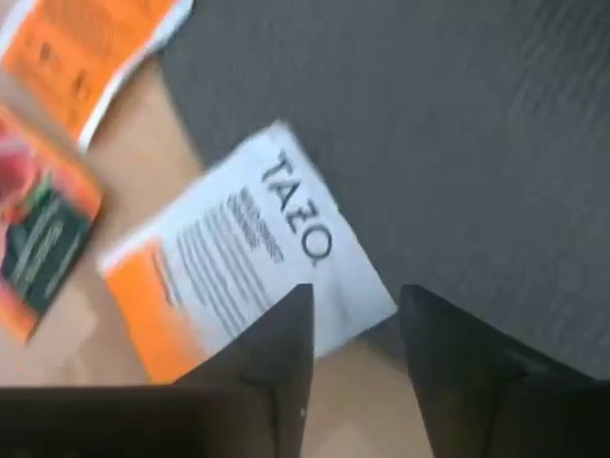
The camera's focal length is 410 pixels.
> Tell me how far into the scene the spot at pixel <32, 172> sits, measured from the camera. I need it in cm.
roughly 15.7 centimeters
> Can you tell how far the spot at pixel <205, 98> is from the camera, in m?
roughly 0.139 meters
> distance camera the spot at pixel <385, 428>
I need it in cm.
roughly 11.1 centimeters
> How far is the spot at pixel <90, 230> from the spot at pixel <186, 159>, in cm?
roughly 4.4 centimeters
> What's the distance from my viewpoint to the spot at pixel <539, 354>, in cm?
roughly 6.7 centimeters
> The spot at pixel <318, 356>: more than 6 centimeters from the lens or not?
yes
